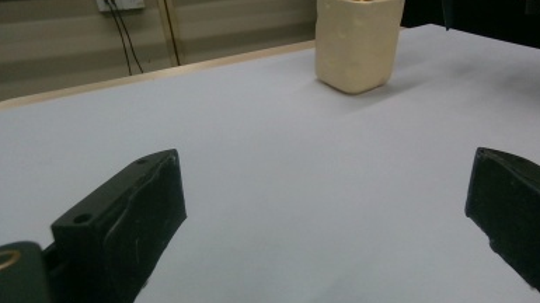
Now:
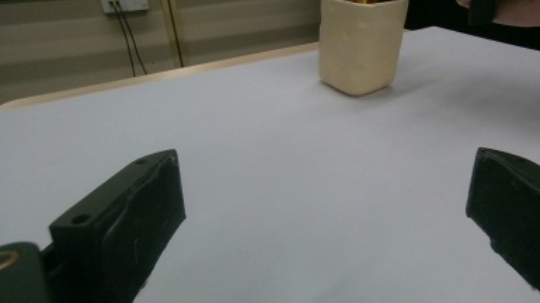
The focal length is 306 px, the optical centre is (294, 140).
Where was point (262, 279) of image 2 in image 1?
[259, 279]
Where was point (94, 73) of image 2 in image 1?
[90, 72]
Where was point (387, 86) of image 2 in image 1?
[384, 84]
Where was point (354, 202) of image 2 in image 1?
[350, 201]
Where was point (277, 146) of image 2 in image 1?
[273, 145]
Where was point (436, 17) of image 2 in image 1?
[433, 14]
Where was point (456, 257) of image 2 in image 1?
[453, 255]
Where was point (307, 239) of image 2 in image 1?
[304, 238]
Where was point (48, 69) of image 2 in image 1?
[43, 68]
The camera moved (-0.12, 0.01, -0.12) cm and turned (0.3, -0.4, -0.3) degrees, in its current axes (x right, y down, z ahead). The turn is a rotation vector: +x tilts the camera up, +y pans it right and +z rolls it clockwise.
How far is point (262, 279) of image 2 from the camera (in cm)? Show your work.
Match in image 1: (259, 279)
Lens distortion: small
Without the rotation = (259, 279) rotated by (-0.3, 0.4, 0.3) degrees = (260, 281)
Parallax in x = 260 − 262 = -2 px, too small to triangulate
Depth ≈ 17.9 cm
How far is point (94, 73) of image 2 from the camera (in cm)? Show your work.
Match in image 1: (90, 72)
Lens distortion: small
Without the rotation = (90, 72) rotated by (-0.3, 0.4, 0.3) degrees = (94, 73)
Parallax in x = 94 − 94 = 0 px, too small to triangulate
Depth ≈ 129.8 cm
